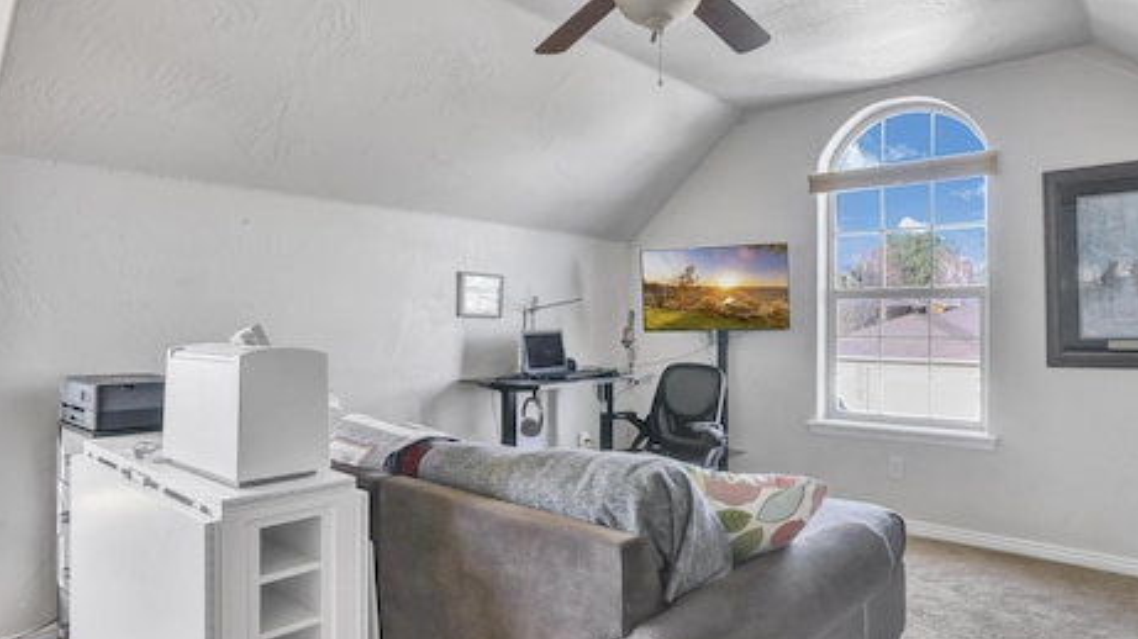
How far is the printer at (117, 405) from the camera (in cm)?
223.0
